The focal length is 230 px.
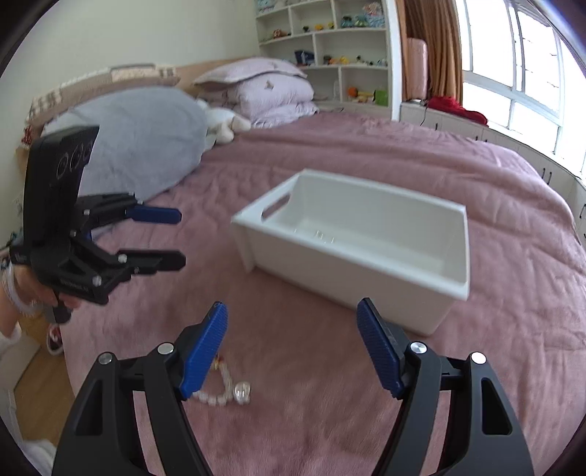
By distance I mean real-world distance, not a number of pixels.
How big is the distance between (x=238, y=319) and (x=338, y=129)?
1.026 metres

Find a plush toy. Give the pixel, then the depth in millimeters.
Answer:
(223, 125), 931 millimeters

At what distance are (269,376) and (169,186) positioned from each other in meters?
0.681

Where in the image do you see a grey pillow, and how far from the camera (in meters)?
[139, 139], 0.463 meters

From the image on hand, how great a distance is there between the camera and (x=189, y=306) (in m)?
0.296

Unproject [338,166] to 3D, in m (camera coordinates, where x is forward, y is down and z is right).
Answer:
(0.590, -0.214, 0.126)

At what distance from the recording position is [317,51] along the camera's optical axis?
1.202 m

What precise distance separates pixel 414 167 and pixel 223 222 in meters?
0.516

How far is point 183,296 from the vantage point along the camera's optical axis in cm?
31.1

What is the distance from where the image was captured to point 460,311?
0.235 m

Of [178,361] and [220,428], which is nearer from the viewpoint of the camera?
[178,361]

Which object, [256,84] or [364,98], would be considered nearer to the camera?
[256,84]

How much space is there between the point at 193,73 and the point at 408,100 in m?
1.714

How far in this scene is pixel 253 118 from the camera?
1045 mm

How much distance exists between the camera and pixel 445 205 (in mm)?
272

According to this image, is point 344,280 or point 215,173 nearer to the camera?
point 344,280

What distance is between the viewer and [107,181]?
0.418m

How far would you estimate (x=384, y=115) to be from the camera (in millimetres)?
1257

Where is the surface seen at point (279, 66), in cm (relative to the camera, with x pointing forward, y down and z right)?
(105.4, -107.5, -8.3)
